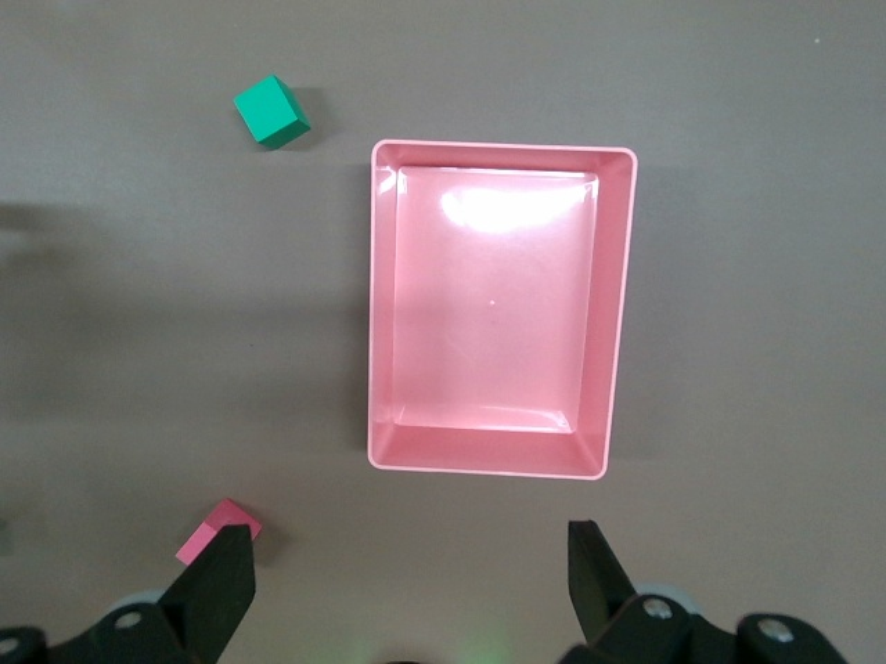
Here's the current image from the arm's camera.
Operator: How wide must the gripper open to fit around the green cube at (x=270, y=112)?
A) 109 mm B) 409 mm C) 57 mm D) 211 mm
Robot: C
Operator: depth from camera for the pink cube at (x=229, y=513)
A) 653 mm B) 335 mm
Robot: A
